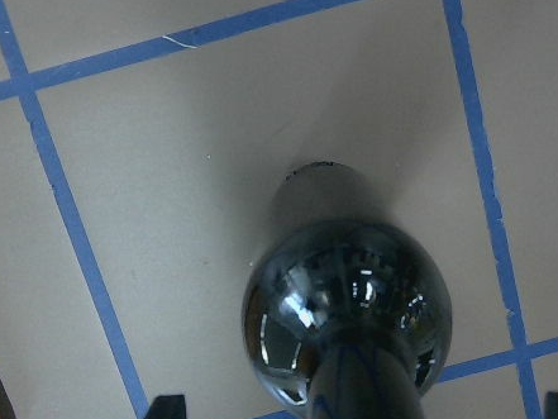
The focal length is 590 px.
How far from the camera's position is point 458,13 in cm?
32.0

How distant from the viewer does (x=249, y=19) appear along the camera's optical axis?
32.4 cm

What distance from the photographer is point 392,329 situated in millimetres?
172

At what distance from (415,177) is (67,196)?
0.204m

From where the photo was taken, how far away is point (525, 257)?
0.353 m

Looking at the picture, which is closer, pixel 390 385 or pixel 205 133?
pixel 390 385

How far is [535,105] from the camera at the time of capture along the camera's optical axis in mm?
331

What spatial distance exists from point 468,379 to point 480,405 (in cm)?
2.1

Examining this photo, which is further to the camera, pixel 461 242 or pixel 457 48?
pixel 461 242

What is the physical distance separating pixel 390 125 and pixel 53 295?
225 mm

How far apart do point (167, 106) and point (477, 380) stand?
10.10 inches

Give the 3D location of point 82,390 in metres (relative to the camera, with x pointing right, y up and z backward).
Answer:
(-0.122, -0.113, -0.379)

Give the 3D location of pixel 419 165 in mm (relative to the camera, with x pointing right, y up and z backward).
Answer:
(83, 26, -341)

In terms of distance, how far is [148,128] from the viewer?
1.114 feet

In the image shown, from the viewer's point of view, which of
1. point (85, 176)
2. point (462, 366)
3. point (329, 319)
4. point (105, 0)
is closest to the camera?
point (329, 319)

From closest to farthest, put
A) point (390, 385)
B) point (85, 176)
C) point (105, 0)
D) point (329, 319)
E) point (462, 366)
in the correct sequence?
1. point (390, 385)
2. point (329, 319)
3. point (105, 0)
4. point (85, 176)
5. point (462, 366)

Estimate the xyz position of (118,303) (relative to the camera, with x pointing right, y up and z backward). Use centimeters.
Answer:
(-9.7, -5.7, -36.5)

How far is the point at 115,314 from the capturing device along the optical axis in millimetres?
367

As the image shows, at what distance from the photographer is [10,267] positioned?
361 mm

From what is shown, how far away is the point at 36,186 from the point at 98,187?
0.035 meters

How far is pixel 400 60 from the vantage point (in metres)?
0.327

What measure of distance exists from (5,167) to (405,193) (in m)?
0.232
